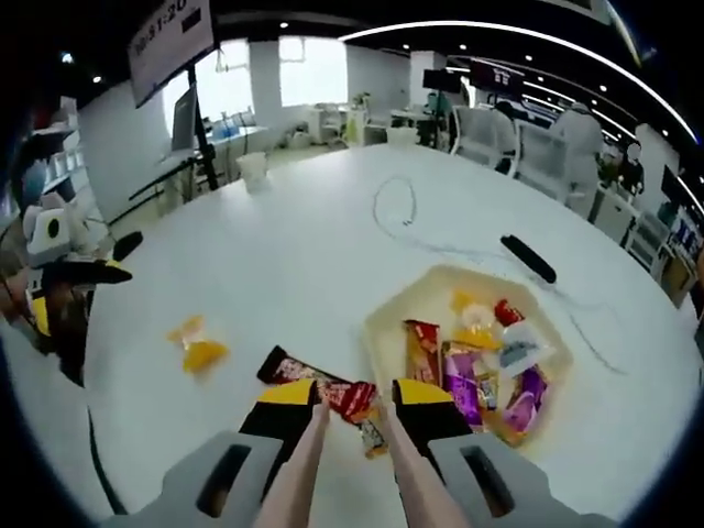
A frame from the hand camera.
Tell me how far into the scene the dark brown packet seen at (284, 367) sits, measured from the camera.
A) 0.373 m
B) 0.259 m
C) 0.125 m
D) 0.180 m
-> D)
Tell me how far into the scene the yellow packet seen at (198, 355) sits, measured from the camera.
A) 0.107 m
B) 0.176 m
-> B)
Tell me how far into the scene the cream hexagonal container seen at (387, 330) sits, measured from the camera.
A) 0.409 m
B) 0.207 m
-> B)
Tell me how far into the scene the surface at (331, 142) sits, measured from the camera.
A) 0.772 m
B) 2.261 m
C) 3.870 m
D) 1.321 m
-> C)
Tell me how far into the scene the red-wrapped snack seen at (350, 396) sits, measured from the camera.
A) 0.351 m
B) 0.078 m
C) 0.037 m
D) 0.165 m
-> D)
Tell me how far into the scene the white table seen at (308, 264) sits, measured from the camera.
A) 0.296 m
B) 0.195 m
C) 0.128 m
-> A)
